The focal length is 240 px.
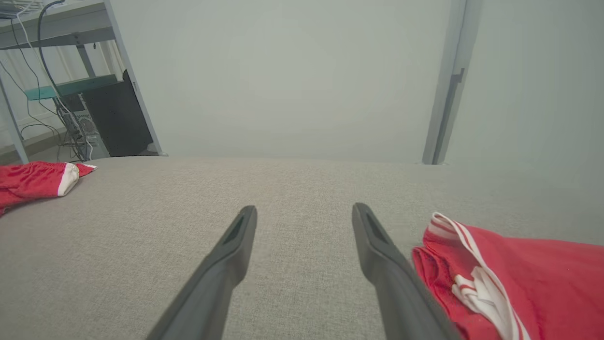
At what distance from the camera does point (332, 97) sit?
714 mm

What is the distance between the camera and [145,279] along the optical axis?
226mm

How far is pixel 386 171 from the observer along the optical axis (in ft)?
1.341

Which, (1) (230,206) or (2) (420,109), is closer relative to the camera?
(1) (230,206)

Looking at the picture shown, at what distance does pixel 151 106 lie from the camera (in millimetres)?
856

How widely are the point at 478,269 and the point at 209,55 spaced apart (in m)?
0.807

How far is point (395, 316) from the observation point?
0.201 feet

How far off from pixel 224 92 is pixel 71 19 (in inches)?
22.67

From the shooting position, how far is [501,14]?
0.550 metres

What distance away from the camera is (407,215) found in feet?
0.957

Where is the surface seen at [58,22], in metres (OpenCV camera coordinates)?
(-0.830, -0.503, 0.799)

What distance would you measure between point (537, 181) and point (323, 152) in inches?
20.77

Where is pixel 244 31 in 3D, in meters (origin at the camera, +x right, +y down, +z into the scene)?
(-0.158, -0.380, 0.684)

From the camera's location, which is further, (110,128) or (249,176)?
(110,128)

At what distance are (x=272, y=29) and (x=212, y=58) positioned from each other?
0.672ft

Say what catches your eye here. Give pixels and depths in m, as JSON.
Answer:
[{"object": "folded red garment", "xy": [538, 277], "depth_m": 0.160}]

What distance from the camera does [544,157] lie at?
656mm

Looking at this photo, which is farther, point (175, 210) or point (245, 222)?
point (175, 210)
